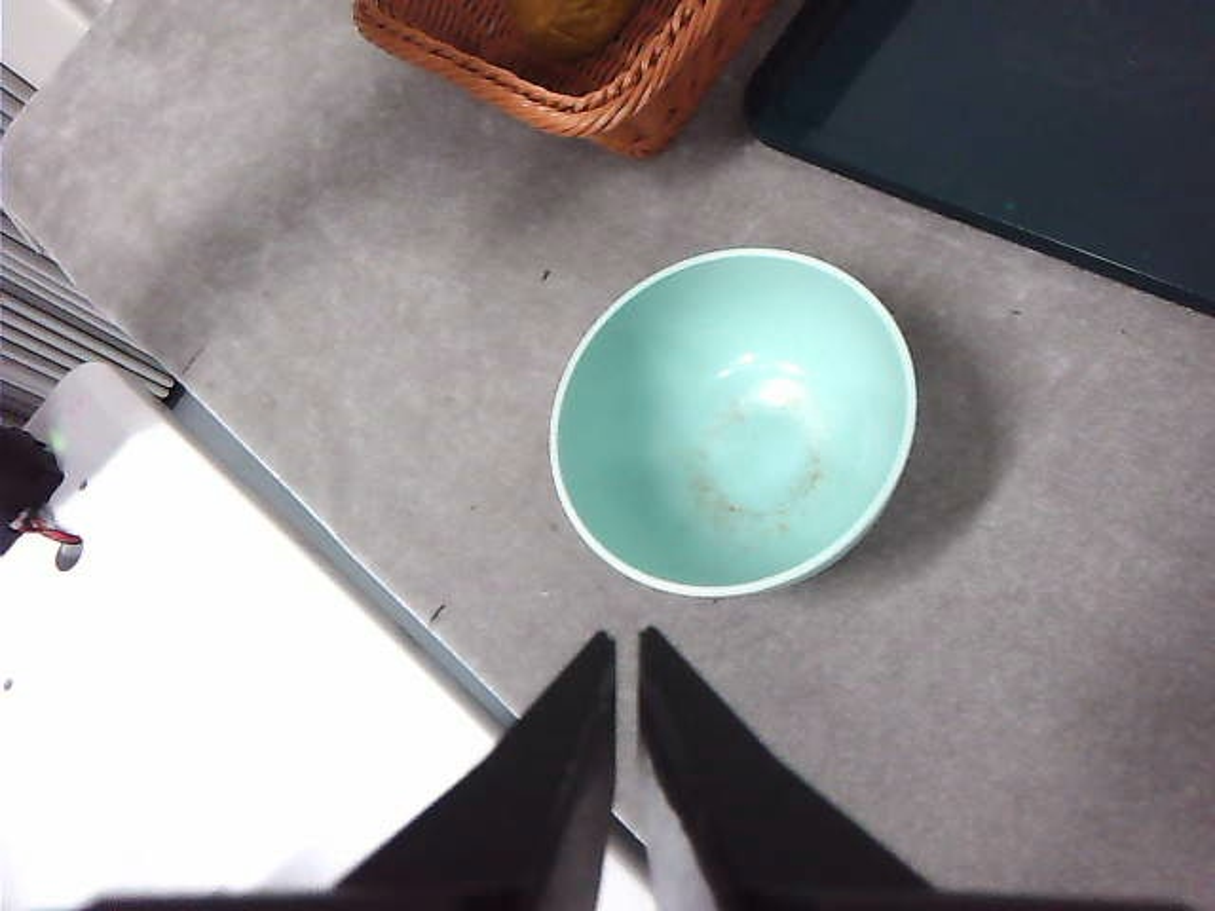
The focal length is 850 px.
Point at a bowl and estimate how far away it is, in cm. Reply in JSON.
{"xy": [731, 420], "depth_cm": 32.5}
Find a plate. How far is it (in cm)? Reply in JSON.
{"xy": [1026, 114], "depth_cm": 32.6}
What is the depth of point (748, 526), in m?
0.308
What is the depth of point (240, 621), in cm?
39.0
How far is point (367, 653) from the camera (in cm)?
35.9
